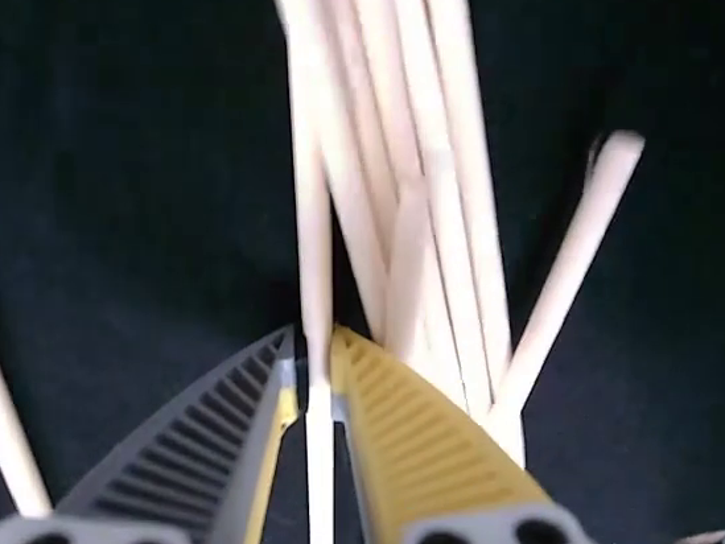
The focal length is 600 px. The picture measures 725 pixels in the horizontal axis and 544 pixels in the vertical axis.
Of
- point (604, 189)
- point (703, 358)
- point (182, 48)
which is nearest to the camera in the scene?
point (182, 48)

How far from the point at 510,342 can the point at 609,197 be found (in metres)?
0.041

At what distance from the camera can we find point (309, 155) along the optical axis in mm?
110

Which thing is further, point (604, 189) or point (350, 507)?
point (350, 507)

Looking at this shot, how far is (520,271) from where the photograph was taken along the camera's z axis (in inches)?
5.12

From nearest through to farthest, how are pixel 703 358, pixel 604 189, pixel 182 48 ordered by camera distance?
1. pixel 182 48
2. pixel 604 189
3. pixel 703 358

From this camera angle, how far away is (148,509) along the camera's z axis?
8.2 centimetres

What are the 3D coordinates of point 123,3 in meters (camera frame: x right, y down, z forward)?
(-0.037, -0.042, 0.091)

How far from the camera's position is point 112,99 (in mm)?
99

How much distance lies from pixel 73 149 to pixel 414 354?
81mm

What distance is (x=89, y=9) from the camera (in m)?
0.091

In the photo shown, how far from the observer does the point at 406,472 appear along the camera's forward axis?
91 millimetres

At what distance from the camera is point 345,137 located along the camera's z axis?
0.107 m

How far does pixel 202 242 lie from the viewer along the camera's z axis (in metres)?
0.116

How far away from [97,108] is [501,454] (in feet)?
0.281

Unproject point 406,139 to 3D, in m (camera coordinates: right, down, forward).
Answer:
(0.008, -0.025, 0.112)

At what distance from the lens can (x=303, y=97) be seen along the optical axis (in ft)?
0.340

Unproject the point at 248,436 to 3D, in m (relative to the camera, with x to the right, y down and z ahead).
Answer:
(-0.018, 0.026, 0.097)

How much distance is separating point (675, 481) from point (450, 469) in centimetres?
11.9

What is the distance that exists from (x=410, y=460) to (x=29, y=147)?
82mm

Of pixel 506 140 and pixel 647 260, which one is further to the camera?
pixel 647 260

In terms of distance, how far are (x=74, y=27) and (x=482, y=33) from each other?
66 mm

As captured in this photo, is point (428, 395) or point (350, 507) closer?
point (428, 395)
